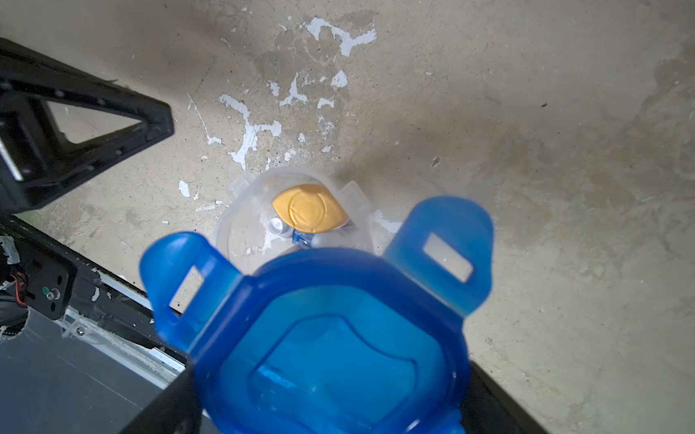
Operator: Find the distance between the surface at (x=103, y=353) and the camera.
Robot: 315 mm
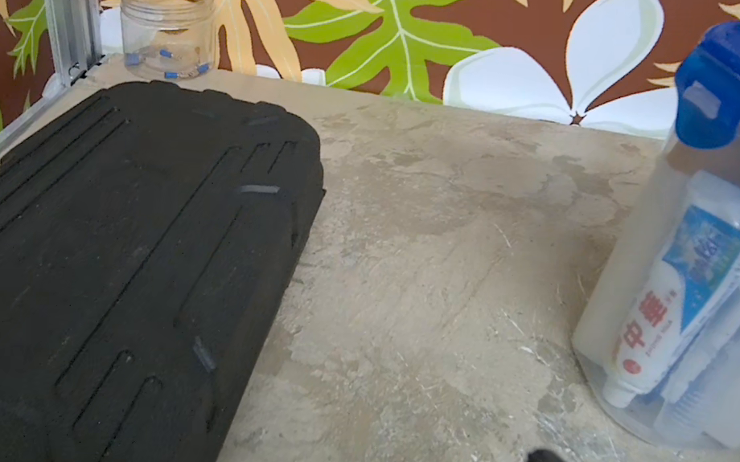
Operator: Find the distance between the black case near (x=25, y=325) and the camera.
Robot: 157 mm
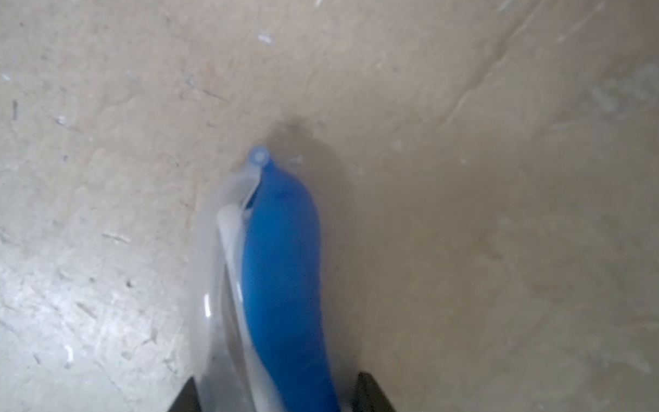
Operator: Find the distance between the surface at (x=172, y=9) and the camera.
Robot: 76 mm
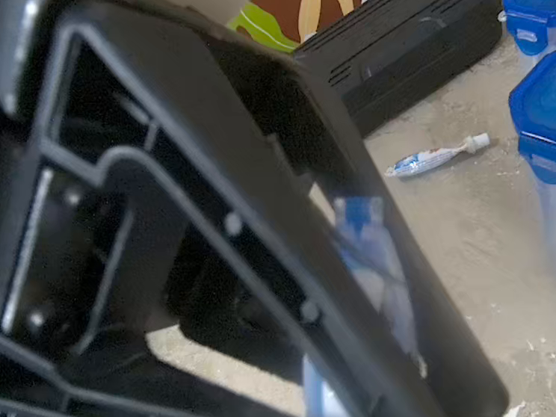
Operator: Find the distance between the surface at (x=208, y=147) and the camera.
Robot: 71 mm
